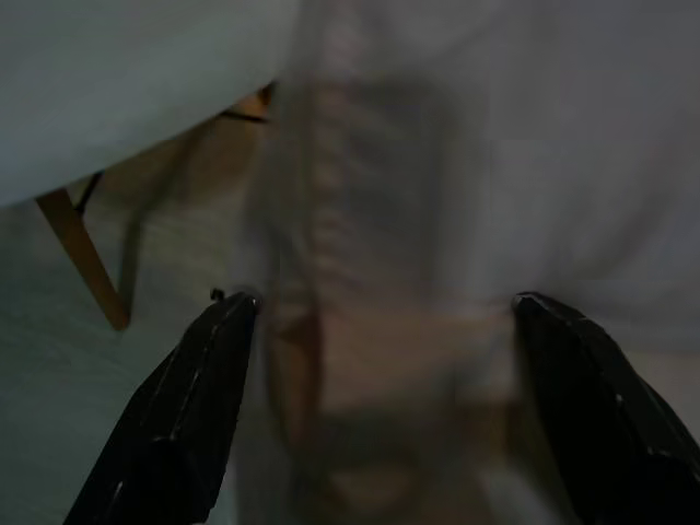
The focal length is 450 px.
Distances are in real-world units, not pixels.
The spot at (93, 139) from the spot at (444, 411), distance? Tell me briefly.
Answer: roughly 22.2 cm
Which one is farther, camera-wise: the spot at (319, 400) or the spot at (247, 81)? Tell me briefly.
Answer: The spot at (247, 81) is further.
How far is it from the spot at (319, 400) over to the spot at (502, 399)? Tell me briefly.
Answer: Straight line: 4.1 cm.
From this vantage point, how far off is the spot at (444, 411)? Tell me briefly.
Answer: 10.1 cm or so.
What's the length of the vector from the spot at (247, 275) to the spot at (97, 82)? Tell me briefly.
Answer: 19.1 cm
